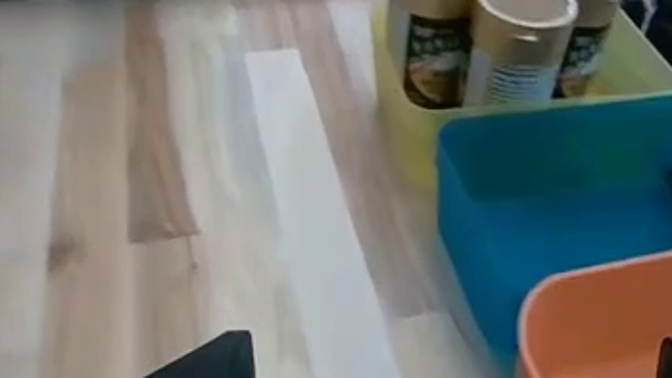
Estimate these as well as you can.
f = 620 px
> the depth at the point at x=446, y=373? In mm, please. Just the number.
318
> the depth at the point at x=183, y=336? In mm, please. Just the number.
334
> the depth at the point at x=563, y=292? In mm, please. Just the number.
263
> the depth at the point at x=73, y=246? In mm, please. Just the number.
376
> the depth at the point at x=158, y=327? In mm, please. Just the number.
338
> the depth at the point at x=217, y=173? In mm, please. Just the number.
422
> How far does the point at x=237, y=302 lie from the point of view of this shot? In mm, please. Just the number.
349
